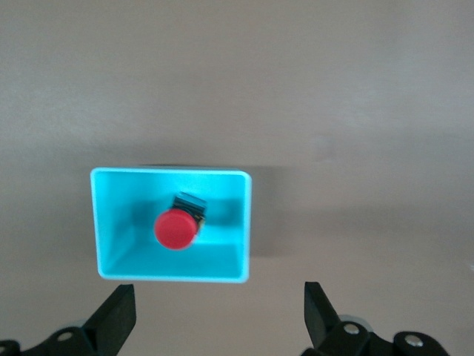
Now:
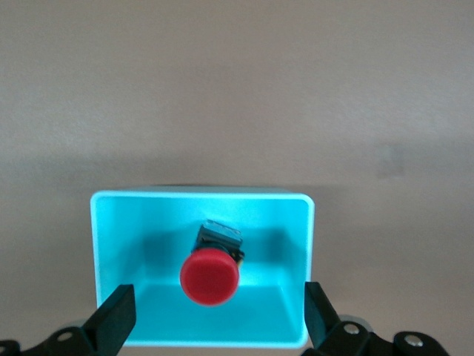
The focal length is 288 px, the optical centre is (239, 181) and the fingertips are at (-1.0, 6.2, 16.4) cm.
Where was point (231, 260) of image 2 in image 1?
[191, 218]
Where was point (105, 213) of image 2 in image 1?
[101, 184]
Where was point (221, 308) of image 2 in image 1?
[185, 253]
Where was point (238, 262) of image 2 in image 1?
[200, 221]
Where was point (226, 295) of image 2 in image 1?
[185, 242]
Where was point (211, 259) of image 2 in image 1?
[175, 216]
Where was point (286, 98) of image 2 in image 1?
[242, 97]
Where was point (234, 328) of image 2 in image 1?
[195, 269]
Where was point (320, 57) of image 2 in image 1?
[269, 66]
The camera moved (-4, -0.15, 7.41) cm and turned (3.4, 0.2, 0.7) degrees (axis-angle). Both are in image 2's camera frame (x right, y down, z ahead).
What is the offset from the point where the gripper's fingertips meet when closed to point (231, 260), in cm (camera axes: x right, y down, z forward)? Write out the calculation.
Same point in image 1: (191, 218)
Lens distortion: small
With the camera's turn undone = (191, 218) rotated by (-3.4, -0.2, -0.7) degrees = (190, 236)
Disparity in x = 190 - 231 = -41 px
Pixels from centre = 190 - 239 = -49 px
Depth = (focal length * move right - pixels from centre * move ahead) / disparity = (288 * (-4) - (-49) * 7.41) / (-41) = (-1152 - (-363.09)) / (-41) = -788.91 / (-41) = 19.2 cm
Right of the camera = (x - centre x) * depth / focal length = (231 - 239) * 19.2 / 288 = -0.5 cm
Down from the camera = (y - centre y) * depth / focal length = (260 - 181) * 19.2 / 288 = 5.3 cm
Offset = (right, down, depth) - fingertips = (-0.5, 5.3, 19.2) - (-1.0, 6.2, 16.4) = (0.5, -0.9, 2.8) cm
Between the fingers? no
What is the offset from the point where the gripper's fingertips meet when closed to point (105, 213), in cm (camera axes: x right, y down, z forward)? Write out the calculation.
Same point in image 1: (101, 184)
Lens distortion: small
With the camera's turn undone = (101, 184) rotated by (-3.4, -0.2, -0.7) degrees = (100, 203)
Disparity in y = 203 - 213 = -10 px
Pixels from centre = 203 - 181 = 22 px
Depth = (focal length * move down - pixels from centre * move ahead) / disparity = (288 * (-0.15) - 22 * 7.41) / (-10) = (-43.2 - 163.02) / (-10) = -206.22 / (-10) = 20.6 cm
Right of the camera = (x - centre x) * depth / focal length = (105 - 239) * 20.6 / 288 = -9.6 cm
Down from the camera = (y - centre y) * depth / focal length = (213 - 181) * 20.6 / 288 = 2.3 cm
Offset = (right, down, depth) - fingertips = (-9.6, 2.3, 20.6) - (-1.0, 6.2, 16.4) = (-8.6, -3.9, 4.2) cm
Between the fingers? no
